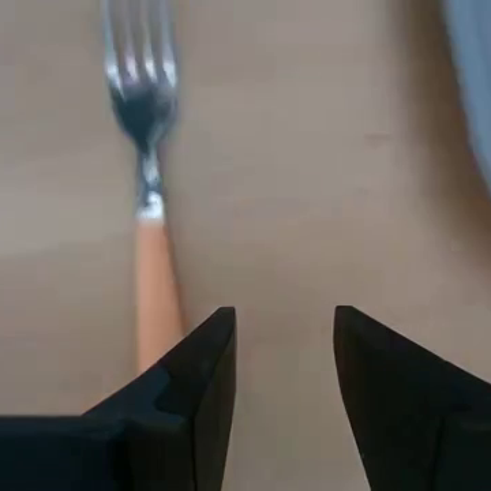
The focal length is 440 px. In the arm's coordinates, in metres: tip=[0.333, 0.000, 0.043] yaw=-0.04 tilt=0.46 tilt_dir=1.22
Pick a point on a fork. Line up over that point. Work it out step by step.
Fork: pixel (149, 162)
Where the gripper would land: (242, 313)
Gap right in the picture: about -0.035 m
Gap up in the picture: about 0.057 m
Picture right, in the arm's axes = (cos(yaw), sin(yaw)) = (cos(-0.04), sin(-0.04)) = (0.999, -0.040)
Picture up, in the arm's axes = (-sin(yaw), cos(yaw)) = (0.040, 0.999)
Move = gap right * picture right + gap up * picture up = -0.035 * (0.999, -0.040) + 0.057 * (0.040, 0.999) = (-0.033, 0.058) m
Target = tip + move = (0.333, 0.000) + (-0.033, 0.058) = (0.300, 0.058) m
Length of the move = sqrt((-0.033)^2 + 0.058^2) = 0.067 m
Lined up already (within 0.02 m)? 0.067 >= 0.02, so no
